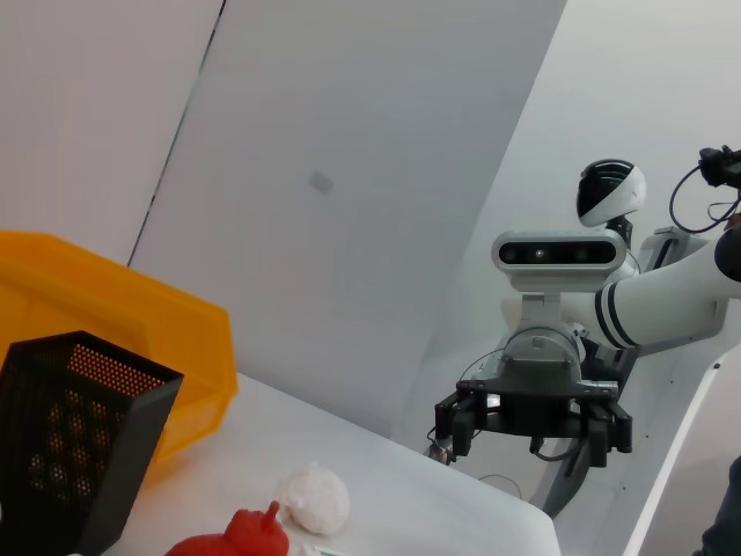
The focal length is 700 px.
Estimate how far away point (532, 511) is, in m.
0.797
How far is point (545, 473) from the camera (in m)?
2.142
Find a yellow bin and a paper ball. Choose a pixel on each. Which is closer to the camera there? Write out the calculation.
Yellow bin: pixel (116, 314), depth ≈ 47.2 cm
Paper ball: pixel (316, 499), depth ≈ 54.3 cm
Depths: 47.2 < 54.3
Answer: yellow bin
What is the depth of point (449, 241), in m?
0.880
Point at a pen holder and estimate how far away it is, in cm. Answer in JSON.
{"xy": [71, 441], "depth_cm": 36.4}
